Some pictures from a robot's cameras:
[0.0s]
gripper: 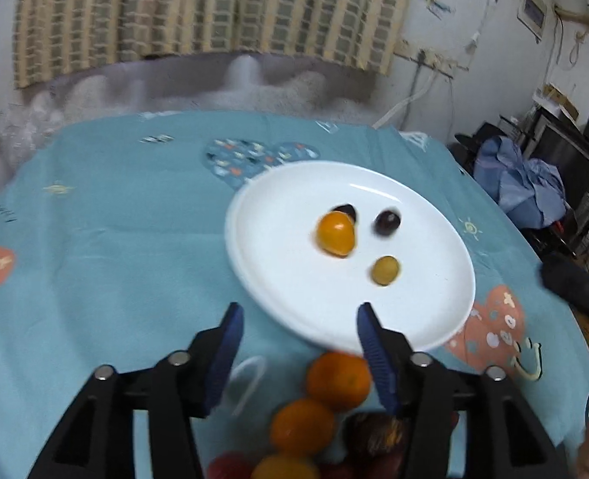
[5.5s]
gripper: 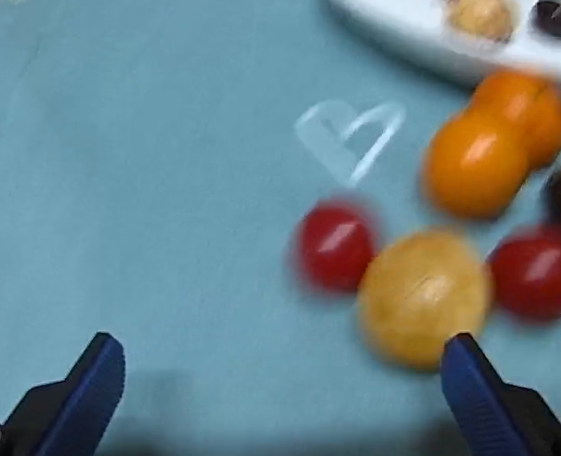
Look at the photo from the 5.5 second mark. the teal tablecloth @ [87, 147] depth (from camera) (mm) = 214
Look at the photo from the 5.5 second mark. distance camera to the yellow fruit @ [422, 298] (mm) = 127
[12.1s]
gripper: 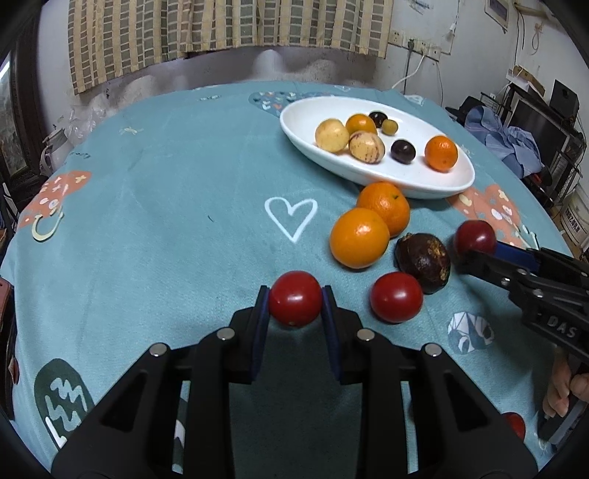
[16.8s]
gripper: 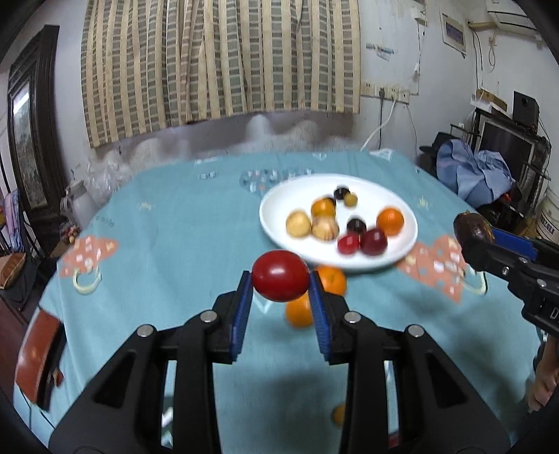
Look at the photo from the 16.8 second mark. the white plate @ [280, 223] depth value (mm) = 343
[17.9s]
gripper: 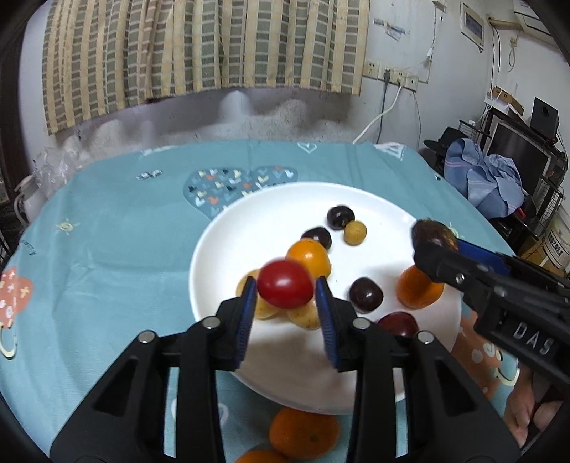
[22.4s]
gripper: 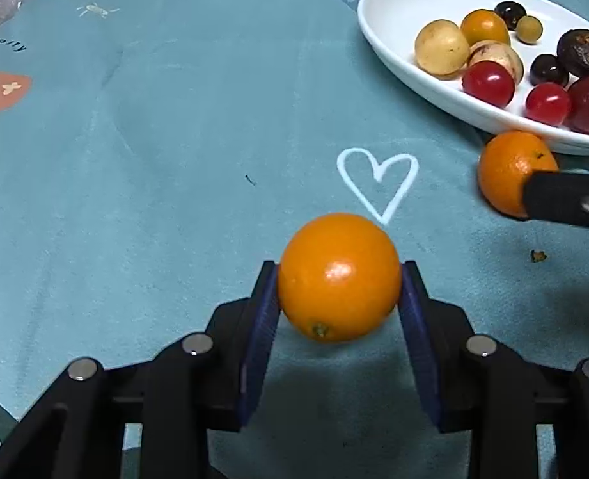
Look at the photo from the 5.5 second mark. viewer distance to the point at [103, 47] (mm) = 276
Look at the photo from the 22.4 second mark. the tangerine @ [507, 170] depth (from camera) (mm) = 161
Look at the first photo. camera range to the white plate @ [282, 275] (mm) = 232
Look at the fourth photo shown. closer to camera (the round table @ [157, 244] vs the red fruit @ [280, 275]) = red fruit
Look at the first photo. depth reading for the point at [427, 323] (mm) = 211
